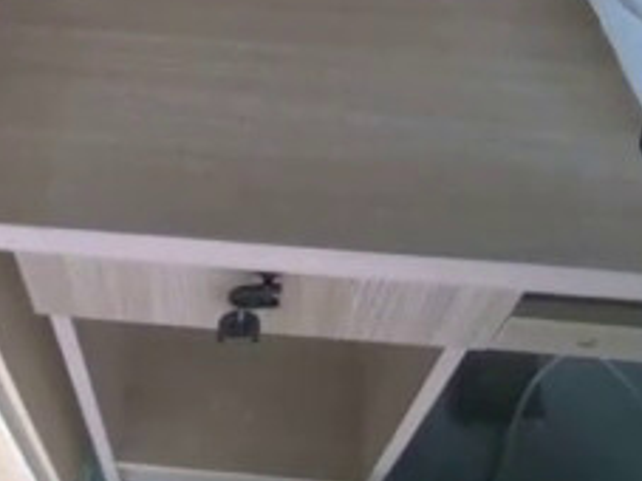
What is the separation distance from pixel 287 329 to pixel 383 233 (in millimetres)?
143

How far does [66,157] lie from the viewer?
488 millimetres

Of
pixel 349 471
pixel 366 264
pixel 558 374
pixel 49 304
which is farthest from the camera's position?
pixel 558 374

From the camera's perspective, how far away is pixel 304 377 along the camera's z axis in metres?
1.086

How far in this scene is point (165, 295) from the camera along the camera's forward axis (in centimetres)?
55.1

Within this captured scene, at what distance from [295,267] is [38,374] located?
13.24 inches

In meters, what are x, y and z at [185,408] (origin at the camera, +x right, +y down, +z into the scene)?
(-0.153, 0.186, 1.048)

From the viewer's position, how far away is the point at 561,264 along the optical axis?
49.5cm

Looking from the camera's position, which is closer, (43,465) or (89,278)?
(89,278)

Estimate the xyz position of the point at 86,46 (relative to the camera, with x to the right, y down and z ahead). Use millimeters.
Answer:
(-135, -110, 526)

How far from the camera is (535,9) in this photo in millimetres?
584

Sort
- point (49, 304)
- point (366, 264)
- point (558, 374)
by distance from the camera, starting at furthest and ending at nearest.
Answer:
point (558, 374) > point (49, 304) > point (366, 264)

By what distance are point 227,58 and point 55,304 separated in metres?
0.190

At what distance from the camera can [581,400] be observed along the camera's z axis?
1232mm

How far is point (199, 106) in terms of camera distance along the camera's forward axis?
0.515m

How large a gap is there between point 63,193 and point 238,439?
614 mm

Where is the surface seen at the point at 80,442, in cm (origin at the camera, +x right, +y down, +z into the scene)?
(-24.9, 20.9, 96.6)

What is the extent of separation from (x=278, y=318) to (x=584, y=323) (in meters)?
0.181

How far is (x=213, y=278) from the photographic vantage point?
521 mm

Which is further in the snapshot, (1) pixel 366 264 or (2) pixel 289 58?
(2) pixel 289 58

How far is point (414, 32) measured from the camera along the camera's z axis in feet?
1.844

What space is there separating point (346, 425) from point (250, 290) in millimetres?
580

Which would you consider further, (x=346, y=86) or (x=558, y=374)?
(x=558, y=374)
